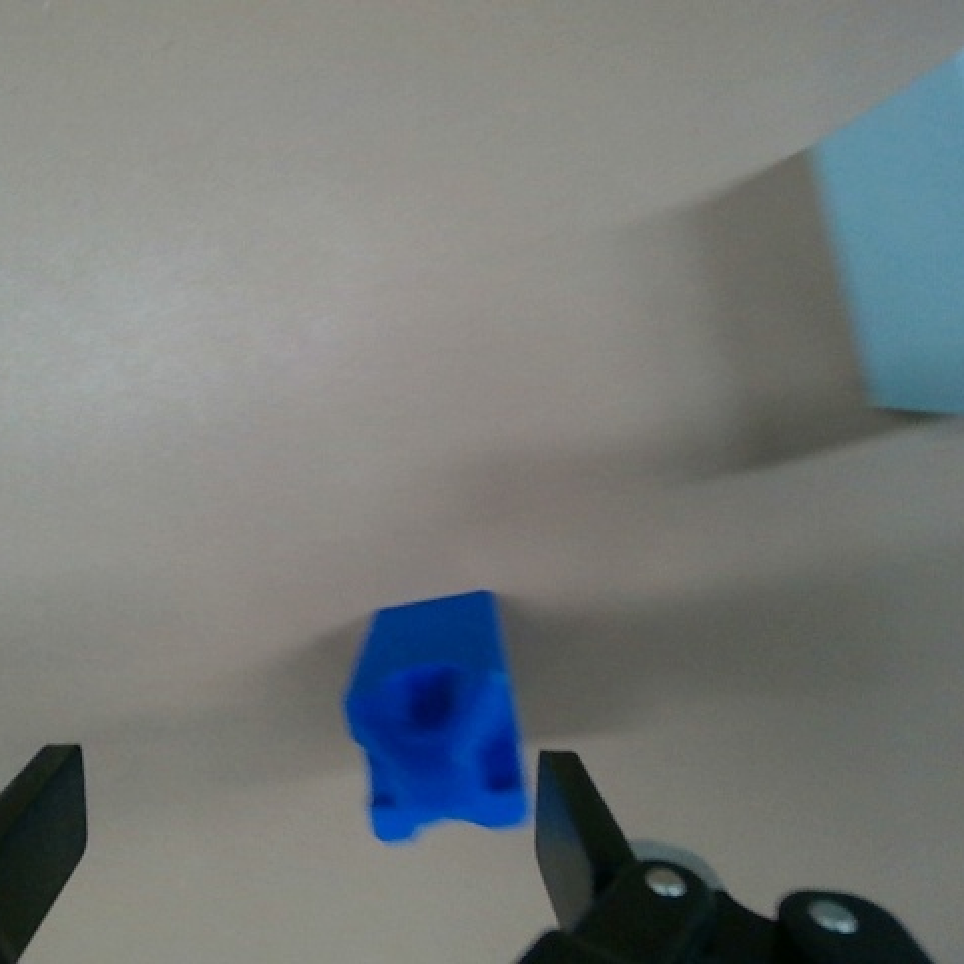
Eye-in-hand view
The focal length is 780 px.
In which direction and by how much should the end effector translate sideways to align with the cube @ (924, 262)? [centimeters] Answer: right 16.2 centimeters
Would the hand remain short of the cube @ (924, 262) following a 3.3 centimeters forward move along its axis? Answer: yep
